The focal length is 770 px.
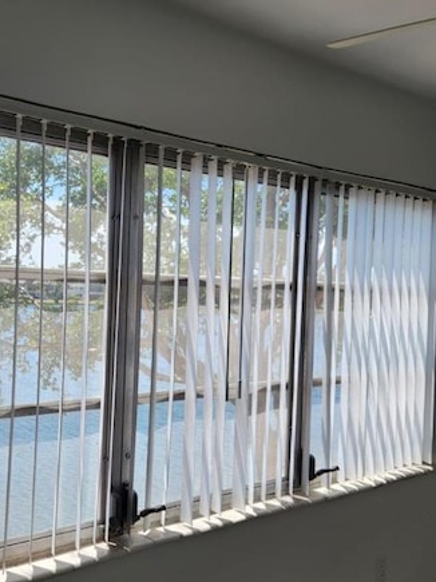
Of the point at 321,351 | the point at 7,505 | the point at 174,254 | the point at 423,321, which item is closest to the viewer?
the point at 7,505

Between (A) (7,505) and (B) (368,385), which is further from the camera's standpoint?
(B) (368,385)

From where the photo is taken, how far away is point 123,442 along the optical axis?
2312 millimetres

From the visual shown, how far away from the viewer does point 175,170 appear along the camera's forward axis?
246 cm

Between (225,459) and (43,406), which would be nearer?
(43,406)

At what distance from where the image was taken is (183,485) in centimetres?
251

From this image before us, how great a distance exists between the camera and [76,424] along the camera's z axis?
2.18m

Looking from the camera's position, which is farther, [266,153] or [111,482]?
[266,153]

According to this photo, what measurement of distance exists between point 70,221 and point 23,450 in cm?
64

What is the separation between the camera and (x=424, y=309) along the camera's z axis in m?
3.62

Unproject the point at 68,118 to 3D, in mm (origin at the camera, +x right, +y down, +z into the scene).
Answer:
(-414, -478, 2114)

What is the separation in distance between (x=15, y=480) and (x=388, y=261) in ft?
6.45

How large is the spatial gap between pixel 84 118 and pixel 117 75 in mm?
194

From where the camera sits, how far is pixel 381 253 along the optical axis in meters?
3.34

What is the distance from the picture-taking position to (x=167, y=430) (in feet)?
8.03

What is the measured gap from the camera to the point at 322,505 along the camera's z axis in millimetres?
3056

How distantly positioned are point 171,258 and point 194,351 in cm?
32

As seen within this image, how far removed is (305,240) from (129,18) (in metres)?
1.09

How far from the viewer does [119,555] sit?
227 cm

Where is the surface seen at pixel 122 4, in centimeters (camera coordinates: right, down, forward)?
(-28, -84, 226)

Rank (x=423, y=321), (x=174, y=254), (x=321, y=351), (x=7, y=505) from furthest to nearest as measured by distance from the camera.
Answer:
(x=423, y=321), (x=321, y=351), (x=174, y=254), (x=7, y=505)

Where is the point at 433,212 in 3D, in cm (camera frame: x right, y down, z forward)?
(100, -37, 367)

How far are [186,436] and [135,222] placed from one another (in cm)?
73
